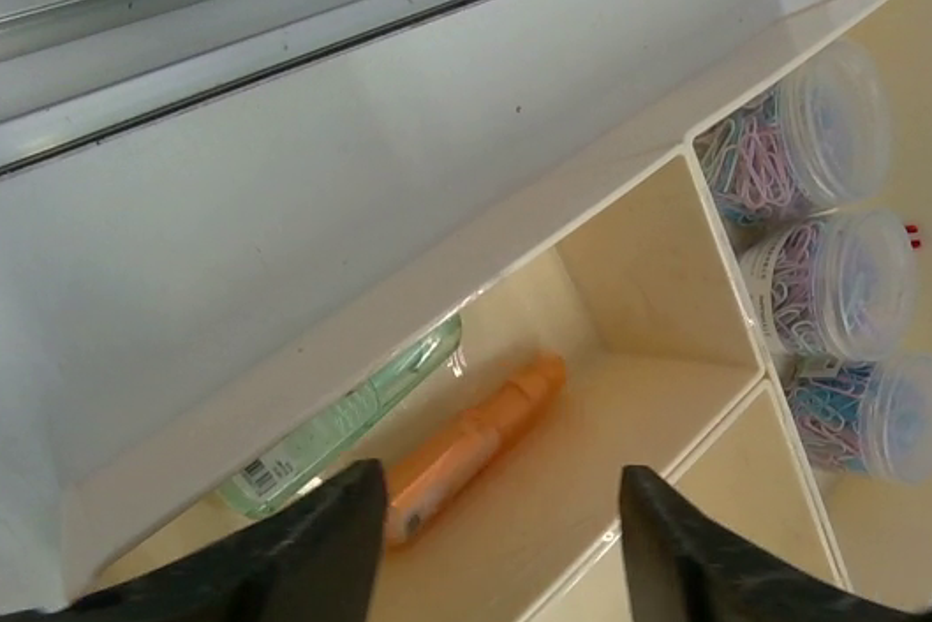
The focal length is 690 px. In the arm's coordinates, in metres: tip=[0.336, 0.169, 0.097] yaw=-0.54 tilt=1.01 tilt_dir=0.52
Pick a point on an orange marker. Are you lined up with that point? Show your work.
Orange marker: pixel (450, 460)
Going straight down, the gripper lands at: (357, 445)
Error right in the image ≈ 0.027 m
Error up in the image ≈ -0.006 m
Image right, in the arm's axes = (cos(yaw), sin(yaw)) = (cos(-0.54), sin(-0.54)) = (0.858, -0.514)
Image up, in the arm's axes = (-sin(yaw), cos(yaw)) = (0.514, 0.858)
Move = error right * image right + error up * image up = 0.027 * (0.858, -0.514) + (-0.006) * (0.514, 0.858) = (0.020, -0.019) m
New position = tip + move = (0.336, 0.169) + (0.020, -0.019) = (0.356, 0.150) m
Distance to move = sqrt(0.020^2 + (-0.019)^2) = 0.028 m
Lined up (within 0.02 m)? 0.028 >= 0.02, so no
